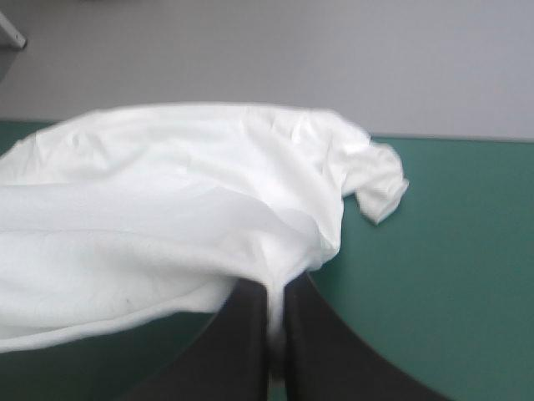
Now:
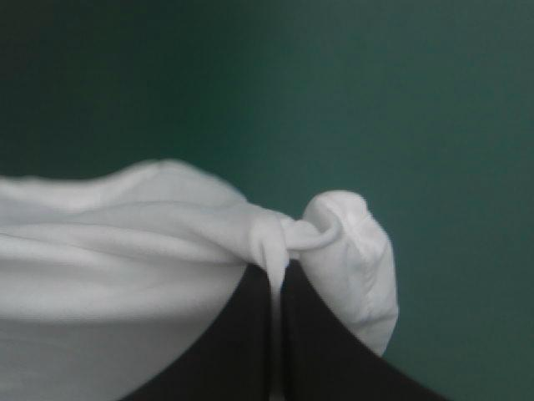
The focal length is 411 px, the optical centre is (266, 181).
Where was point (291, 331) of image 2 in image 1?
on the gripper
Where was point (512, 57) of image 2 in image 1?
[502, 307]
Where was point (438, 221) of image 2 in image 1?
out of view
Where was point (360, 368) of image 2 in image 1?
on the gripper
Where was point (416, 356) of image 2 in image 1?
out of view
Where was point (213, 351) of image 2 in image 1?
on the gripper
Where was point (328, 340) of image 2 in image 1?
on the gripper
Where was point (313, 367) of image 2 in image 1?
on the gripper
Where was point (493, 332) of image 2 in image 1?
out of view
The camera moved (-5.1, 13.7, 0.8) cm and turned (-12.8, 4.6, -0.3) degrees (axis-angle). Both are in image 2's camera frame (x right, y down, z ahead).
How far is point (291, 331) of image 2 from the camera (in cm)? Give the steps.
In image 1: it moves with the camera, so can't triangulate
Depth ≈ 8.3 cm
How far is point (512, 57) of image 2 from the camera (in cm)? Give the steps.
In image 1: (502, 307)
Lens distortion: small
Corrected for the turn = (502, 307) rotated by (12.8, -4.6, 0.3) degrees = (451, 209)
Shift in y = 209 - 57 = 152 px
Pixels from centre = 209 - 181 = 28 px
Depth = (focal length × move down - pixels from centre × move ahead) / shift = (411 × 13.7 - 28 × 0.8) / 152 = (5630.7 - 22.4) / 152 = 5608.3 / 152 = 36.9 cm
